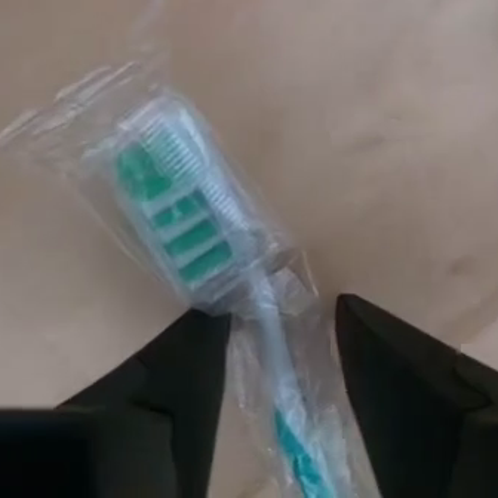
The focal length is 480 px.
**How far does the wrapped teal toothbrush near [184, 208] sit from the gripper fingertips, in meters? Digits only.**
0.035

